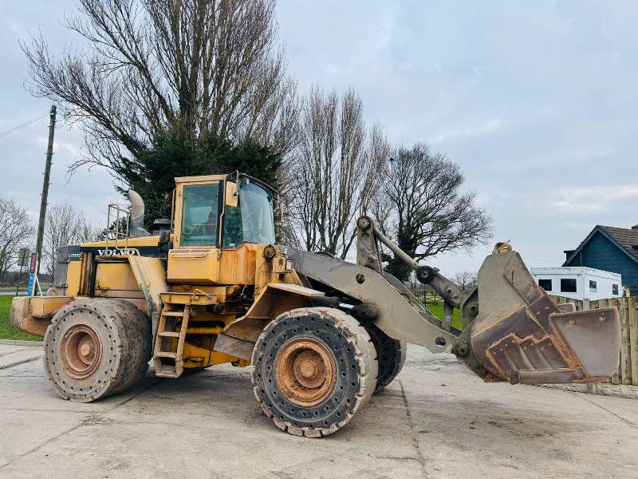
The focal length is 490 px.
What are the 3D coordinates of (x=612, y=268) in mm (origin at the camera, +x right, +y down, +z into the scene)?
(18904, 1878, 31672)

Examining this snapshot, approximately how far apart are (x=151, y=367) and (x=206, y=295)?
3737 mm

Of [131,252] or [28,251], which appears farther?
[28,251]

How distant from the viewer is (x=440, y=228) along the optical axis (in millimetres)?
35969

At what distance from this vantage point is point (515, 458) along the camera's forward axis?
14.8 feet

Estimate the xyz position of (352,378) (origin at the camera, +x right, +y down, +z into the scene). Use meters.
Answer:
(0.33, 1.38, 4.86)

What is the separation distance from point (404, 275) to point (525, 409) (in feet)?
75.1

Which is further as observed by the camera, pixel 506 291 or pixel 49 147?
pixel 49 147

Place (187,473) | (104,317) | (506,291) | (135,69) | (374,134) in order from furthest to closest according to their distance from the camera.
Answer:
(374,134)
(135,69)
(104,317)
(506,291)
(187,473)

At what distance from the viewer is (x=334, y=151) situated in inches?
971

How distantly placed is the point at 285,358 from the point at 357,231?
5.78ft

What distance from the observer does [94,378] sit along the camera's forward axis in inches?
242

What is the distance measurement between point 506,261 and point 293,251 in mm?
2563

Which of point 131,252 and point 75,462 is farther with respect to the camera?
point 131,252

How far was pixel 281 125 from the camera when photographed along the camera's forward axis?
21.0m

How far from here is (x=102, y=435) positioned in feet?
16.0

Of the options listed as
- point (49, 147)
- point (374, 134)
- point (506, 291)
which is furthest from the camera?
point (374, 134)

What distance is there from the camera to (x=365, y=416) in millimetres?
5887

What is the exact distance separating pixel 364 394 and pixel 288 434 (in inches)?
37.0

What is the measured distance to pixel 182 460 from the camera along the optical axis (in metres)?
4.27

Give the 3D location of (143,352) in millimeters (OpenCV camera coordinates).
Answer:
(-2280, 1470, 6395)

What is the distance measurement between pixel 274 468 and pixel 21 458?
2170 millimetres

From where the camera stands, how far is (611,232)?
32094mm
